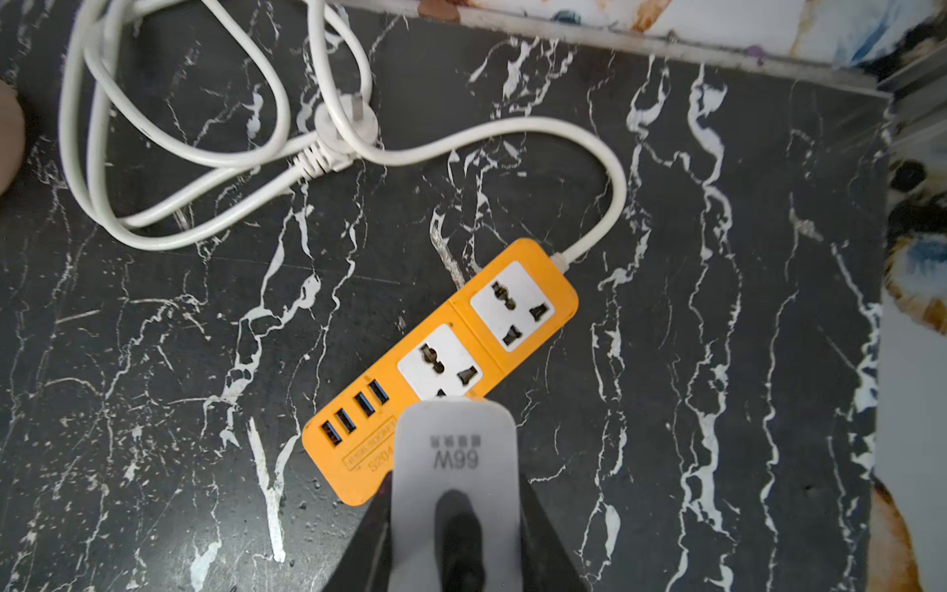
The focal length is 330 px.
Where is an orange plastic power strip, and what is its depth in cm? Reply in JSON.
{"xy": [518, 301], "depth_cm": 17.9}
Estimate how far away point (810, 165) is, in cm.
21.7
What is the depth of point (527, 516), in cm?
7.6
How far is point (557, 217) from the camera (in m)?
0.214
